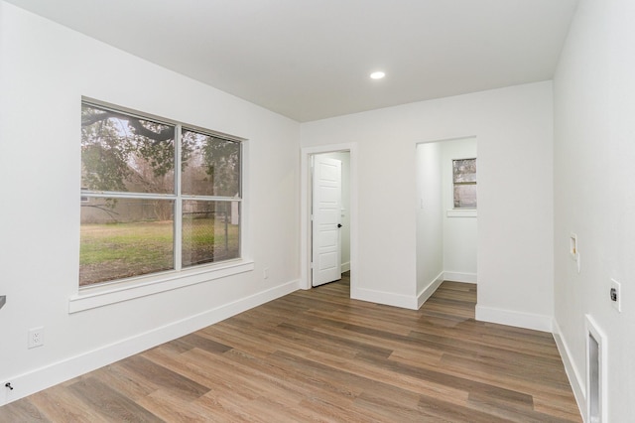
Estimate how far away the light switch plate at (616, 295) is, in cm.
133.0
